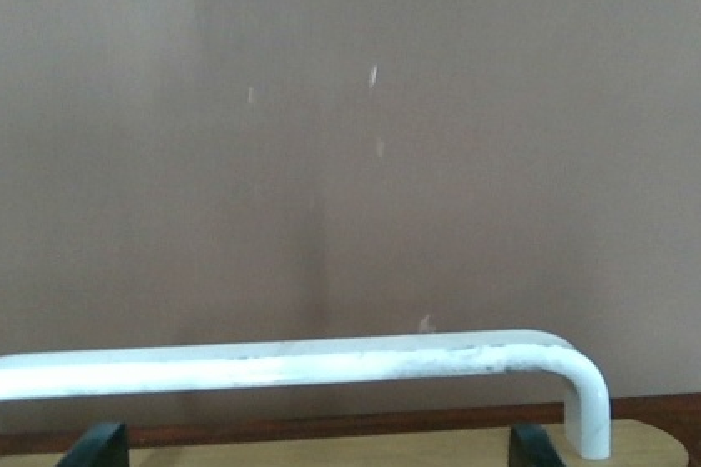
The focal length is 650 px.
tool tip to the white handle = 61 mm
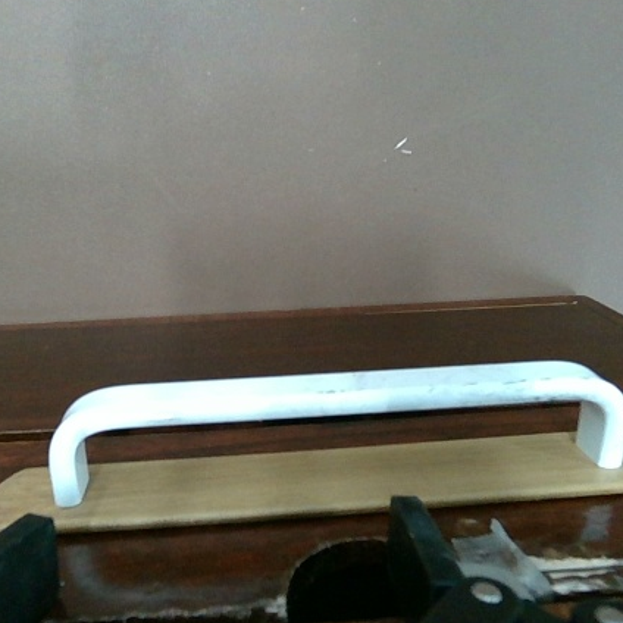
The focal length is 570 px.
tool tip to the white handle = 97 mm
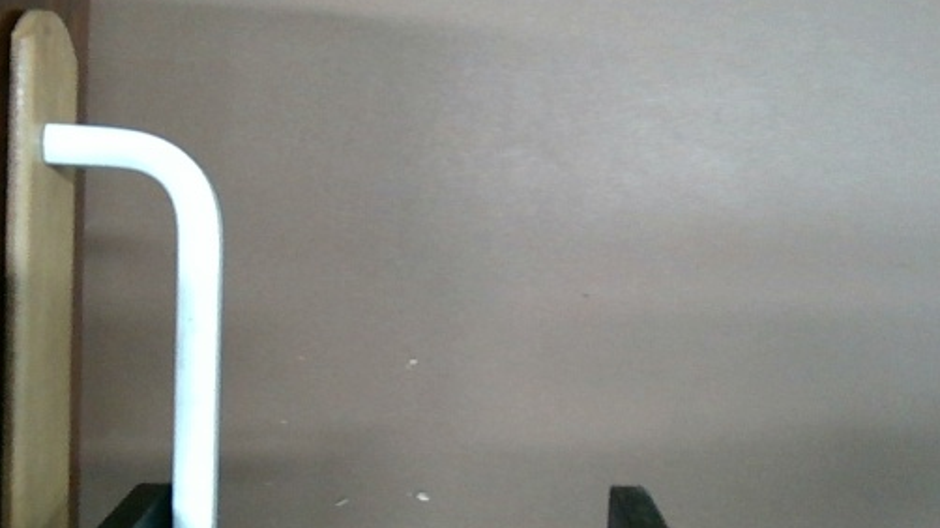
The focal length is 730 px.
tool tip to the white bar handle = 105 mm
